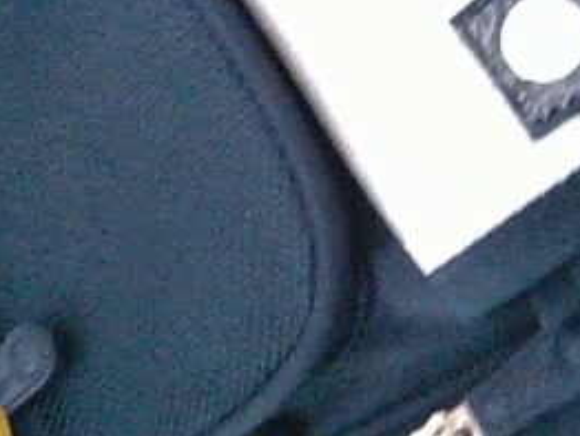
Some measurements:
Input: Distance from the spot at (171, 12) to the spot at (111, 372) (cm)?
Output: 7.3 cm
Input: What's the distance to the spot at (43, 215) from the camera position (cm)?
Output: 18.2 cm
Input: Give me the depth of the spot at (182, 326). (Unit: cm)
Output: 17.0 cm
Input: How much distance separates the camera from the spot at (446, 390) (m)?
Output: 0.169 m
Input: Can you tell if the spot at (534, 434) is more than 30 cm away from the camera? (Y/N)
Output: N
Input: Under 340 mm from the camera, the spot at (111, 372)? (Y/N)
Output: Y
